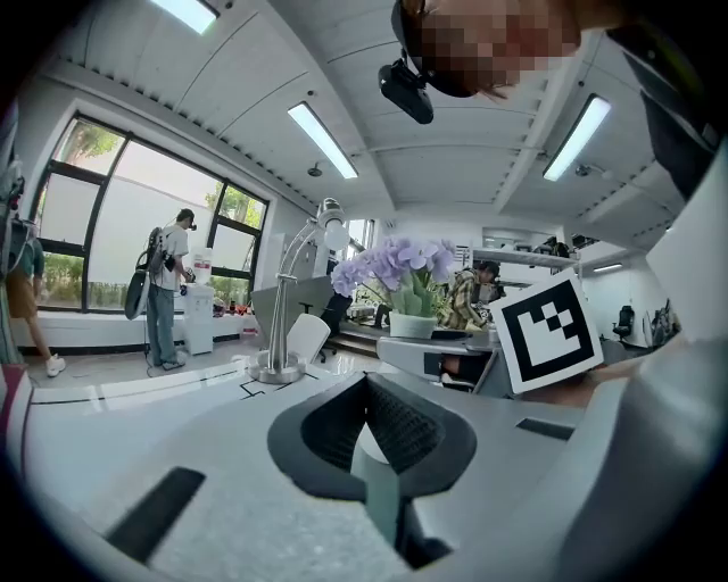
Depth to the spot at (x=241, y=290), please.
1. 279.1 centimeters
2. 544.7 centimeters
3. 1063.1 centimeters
1
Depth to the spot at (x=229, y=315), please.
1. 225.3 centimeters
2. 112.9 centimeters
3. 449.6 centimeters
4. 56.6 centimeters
1
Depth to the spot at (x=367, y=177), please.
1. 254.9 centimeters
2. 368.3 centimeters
1
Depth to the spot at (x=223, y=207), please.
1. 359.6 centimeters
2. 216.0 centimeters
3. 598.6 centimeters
2
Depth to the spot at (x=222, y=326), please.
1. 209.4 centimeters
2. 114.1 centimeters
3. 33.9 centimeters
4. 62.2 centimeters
1
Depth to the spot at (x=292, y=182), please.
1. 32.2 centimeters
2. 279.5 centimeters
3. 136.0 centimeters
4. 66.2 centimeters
2
